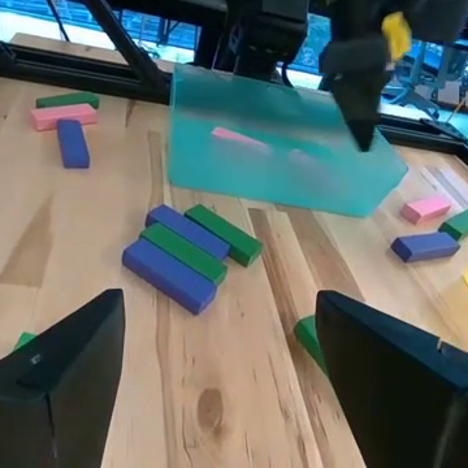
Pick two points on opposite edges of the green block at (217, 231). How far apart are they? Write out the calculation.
Actual size ≈ 7.7 cm
Opposite edges: (186, 210), (257, 257)
Size in the image = √((257 − 186)² + (257 − 210)²) = 85 px
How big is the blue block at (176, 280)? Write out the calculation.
Actual size ≈ 7.6 cm
Opposite edges: (127, 248), (209, 302)
Size in the image = √((209 − 127)² + (302 − 248)²) = 98 px
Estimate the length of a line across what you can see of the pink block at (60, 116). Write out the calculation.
Actual size ≈ 7.2 cm
Opposite edges: (33, 120), (95, 112)
Size in the image = √((95 − 33)² + (120 − 112)²) = 63 px
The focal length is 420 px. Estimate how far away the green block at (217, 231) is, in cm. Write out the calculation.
Distance = focal length × actual size / size in the image = 420 × 7.7 / 85 = 38.0 cm
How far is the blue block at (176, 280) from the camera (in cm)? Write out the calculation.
Distance = focal length × actual size / size in the image = 420 × 7.6 / 98 = 32.6 cm
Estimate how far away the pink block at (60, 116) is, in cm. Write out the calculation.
Distance = focal length × actual size / size in the image = 420 × 7.2 / 63 = 48.0 cm
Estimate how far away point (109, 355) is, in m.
0.088
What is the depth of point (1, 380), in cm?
6.1
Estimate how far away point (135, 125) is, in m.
0.524
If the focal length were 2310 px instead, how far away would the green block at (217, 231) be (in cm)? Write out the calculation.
Distance = focal length × actual size / size in the image = 2310 × 7.7 / 85 = 209.3 cm
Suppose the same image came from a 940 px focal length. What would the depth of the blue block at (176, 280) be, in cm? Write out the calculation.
Distance = focal length × actual size / size in the image = 940 × 7.6 / 98 = 72.9 cm
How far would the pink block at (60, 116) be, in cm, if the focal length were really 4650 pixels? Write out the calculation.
Distance = focal length × actual size / size in the image = 4650 × 7.2 / 63 = 531.4 cm
